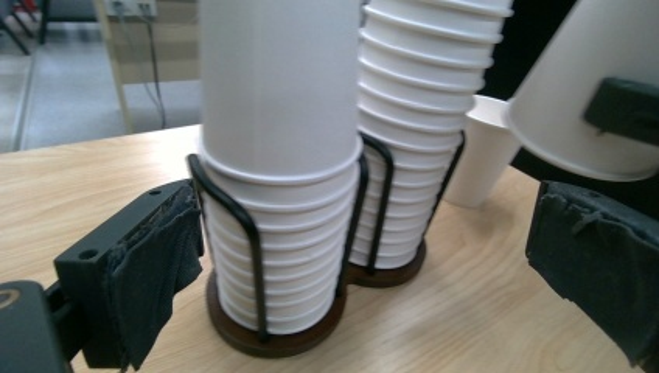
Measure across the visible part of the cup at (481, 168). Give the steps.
Real size: about 12.6 cm
Edge pixels: (470, 207), (502, 102)
Size in the image = sqrt((502 - 470)^2 + (207 - 102)^2) = 110 px
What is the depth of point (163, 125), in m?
1.70
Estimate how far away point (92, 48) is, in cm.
268.9
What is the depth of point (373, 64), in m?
0.21
